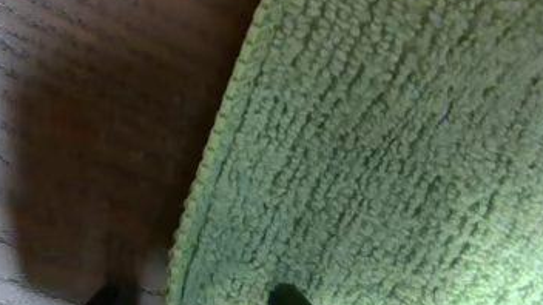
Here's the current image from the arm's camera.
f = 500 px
Prompt: Check the photo: how much farther is the surface at <403, 267> than the surface at <60, 176>?
Response: 2.7 cm

Prompt: In this picture, how far from the camera is the surface at <3, 82>?
Response: 7.2 cm

Prompt: Could you tell me how far apart the surface at <270, 127> and the surface at <403, 267> really are?
Response: 4.3 cm

